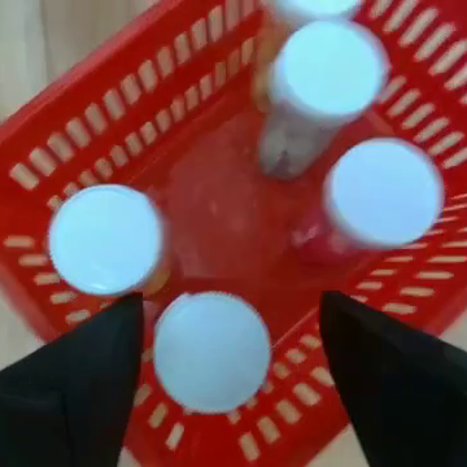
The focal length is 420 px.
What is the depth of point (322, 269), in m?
0.16
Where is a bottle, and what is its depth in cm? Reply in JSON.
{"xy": [328, 79], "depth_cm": 10.6}
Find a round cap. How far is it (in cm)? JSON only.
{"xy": [213, 349], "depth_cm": 9.9}
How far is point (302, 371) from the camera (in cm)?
13.1
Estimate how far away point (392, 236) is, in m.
0.11
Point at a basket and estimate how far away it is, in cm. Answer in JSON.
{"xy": [144, 122], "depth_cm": 14.9}
